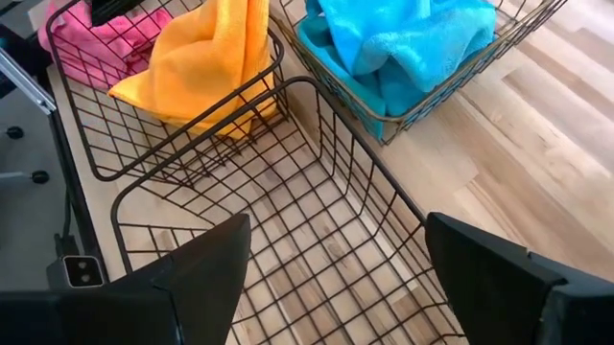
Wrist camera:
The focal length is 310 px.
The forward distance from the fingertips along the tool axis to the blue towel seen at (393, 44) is 21 cm.
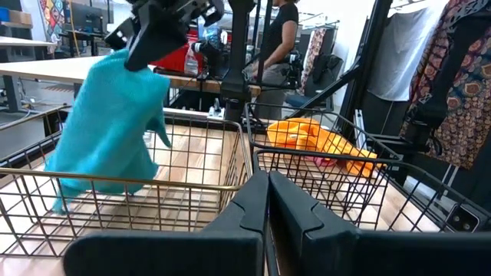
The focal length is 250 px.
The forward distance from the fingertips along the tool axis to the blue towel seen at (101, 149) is 16 cm.
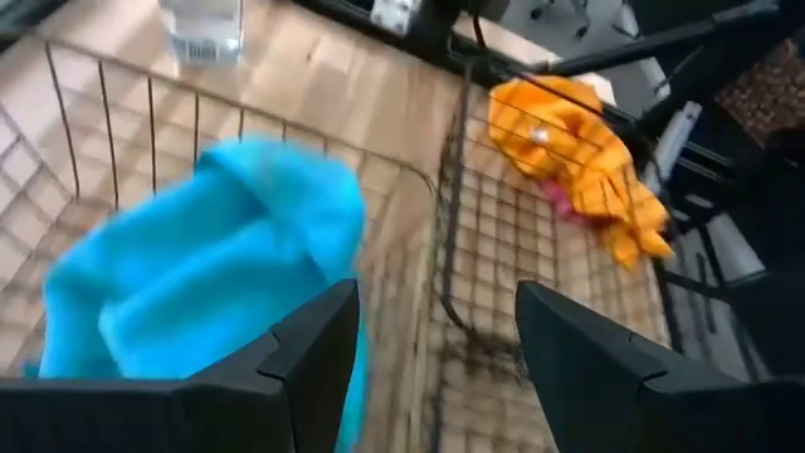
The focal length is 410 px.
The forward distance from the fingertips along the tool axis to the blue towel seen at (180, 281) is 10 cm.
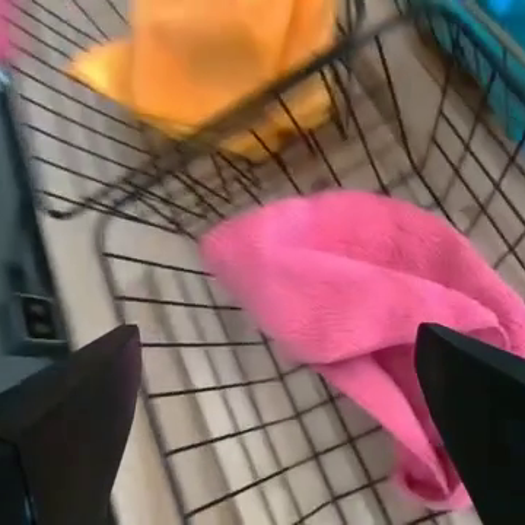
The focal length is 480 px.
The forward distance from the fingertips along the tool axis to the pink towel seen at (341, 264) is 16 cm.
